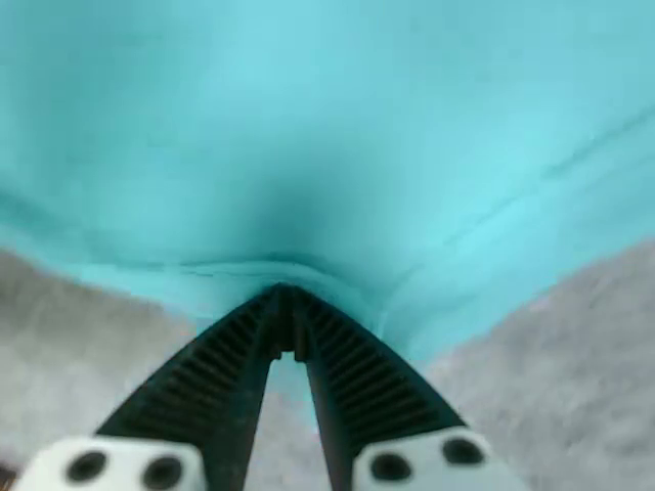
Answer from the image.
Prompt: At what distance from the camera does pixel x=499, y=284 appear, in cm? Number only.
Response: 14.4

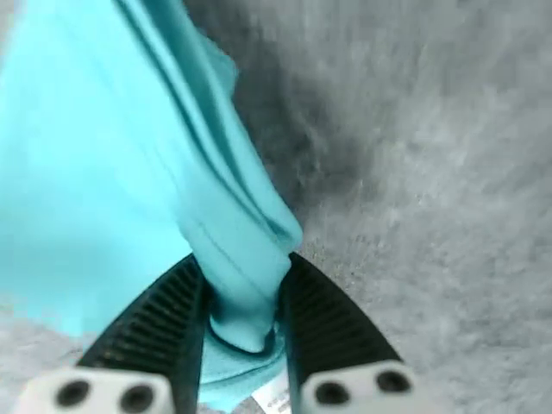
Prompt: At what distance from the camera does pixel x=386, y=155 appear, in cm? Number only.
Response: 15.3

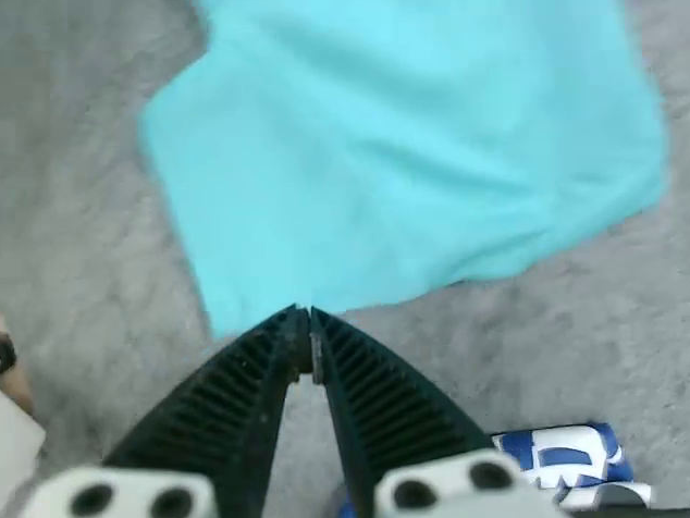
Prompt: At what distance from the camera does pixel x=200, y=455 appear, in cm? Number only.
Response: 8.4

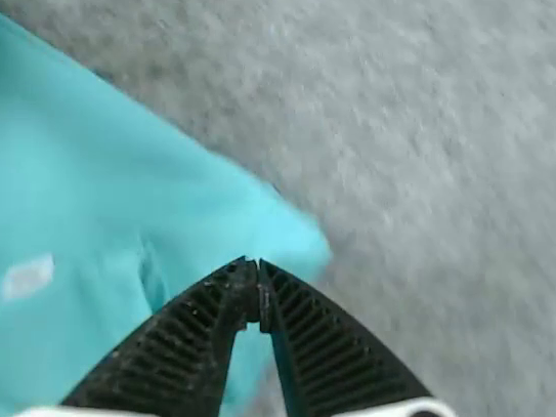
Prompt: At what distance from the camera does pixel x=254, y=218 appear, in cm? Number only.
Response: 17.3

